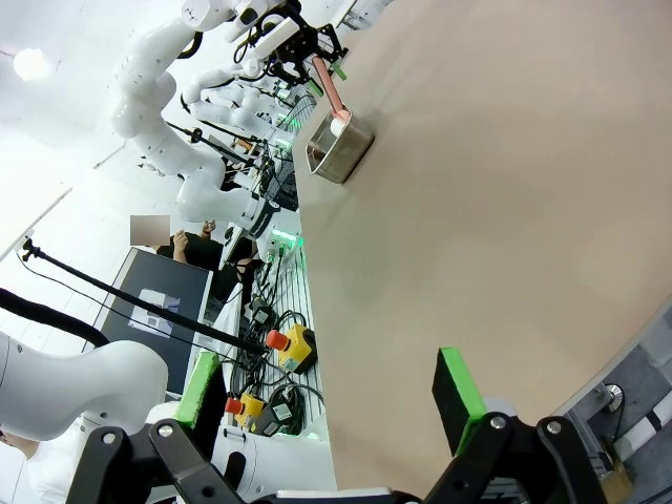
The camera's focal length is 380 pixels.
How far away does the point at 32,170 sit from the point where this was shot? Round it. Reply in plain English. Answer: 299 centimetres from the camera.
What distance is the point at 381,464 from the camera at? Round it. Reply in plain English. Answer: Looks like 29 centimetres.
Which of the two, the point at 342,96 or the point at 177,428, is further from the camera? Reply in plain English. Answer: That's the point at 342,96.
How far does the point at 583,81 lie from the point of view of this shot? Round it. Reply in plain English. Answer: 26 centimetres, roughly.
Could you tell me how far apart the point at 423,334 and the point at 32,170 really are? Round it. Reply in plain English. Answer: Looks like 432 centimetres.
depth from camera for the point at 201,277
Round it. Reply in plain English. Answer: It's 146 centimetres away.
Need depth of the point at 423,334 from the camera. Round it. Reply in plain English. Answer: Close to 32 centimetres.
